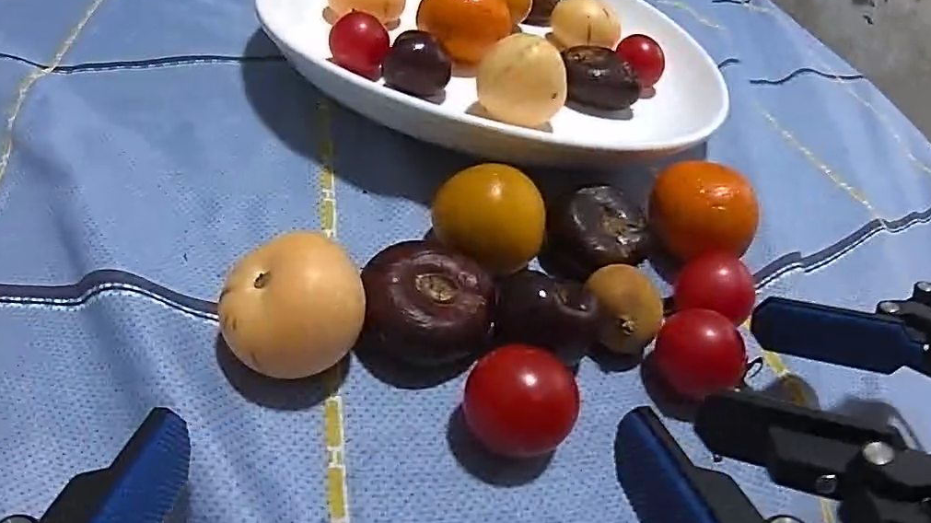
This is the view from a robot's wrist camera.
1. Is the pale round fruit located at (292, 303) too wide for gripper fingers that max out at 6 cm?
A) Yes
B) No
B
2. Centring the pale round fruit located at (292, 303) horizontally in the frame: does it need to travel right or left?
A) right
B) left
A
